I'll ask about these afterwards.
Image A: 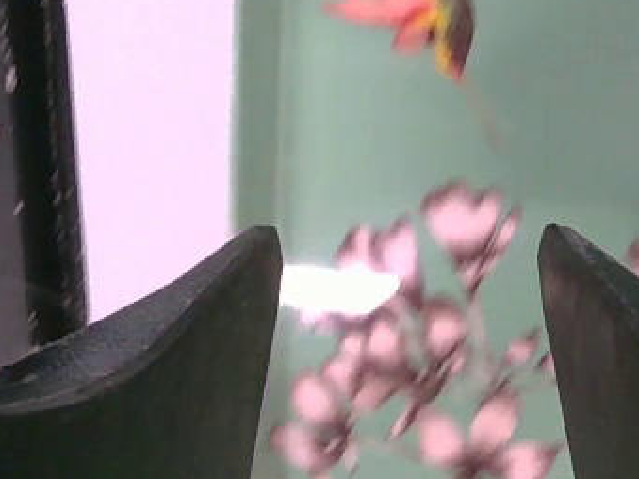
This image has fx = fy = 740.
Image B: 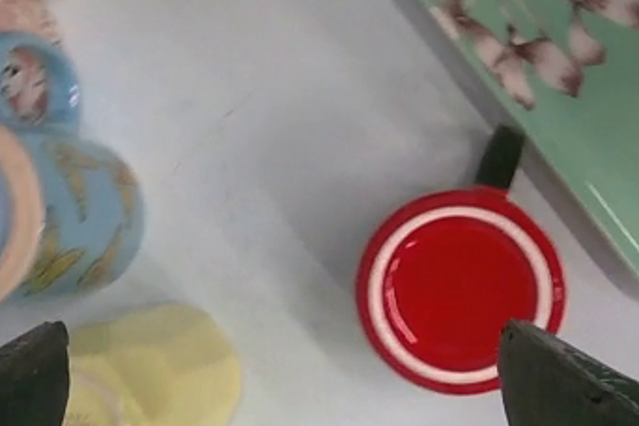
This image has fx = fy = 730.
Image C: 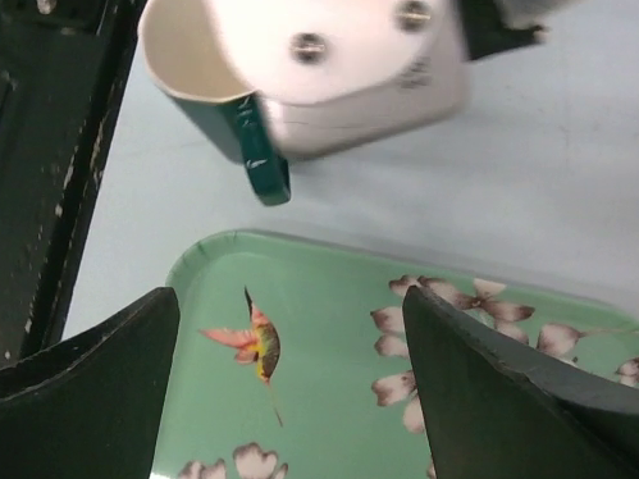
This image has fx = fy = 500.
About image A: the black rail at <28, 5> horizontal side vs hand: left
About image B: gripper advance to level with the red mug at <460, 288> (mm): 88
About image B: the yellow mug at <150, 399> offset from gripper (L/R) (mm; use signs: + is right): -54
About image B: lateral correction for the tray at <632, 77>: right
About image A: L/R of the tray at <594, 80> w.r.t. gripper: right
